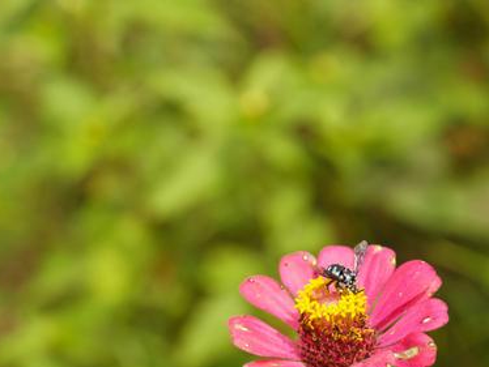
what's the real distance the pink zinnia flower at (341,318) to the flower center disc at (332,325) around 0.3 cm
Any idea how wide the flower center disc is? around 1.8 cm
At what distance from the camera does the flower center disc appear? around 38.4 cm
